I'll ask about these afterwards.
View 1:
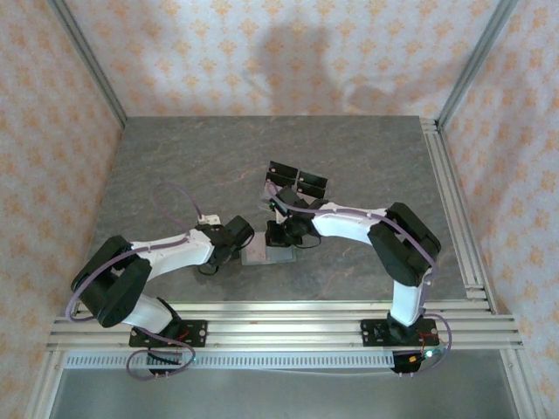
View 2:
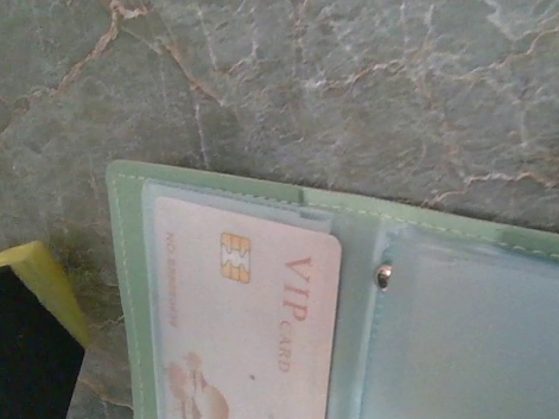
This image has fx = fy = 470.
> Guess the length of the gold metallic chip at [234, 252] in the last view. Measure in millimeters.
~12 millimetres
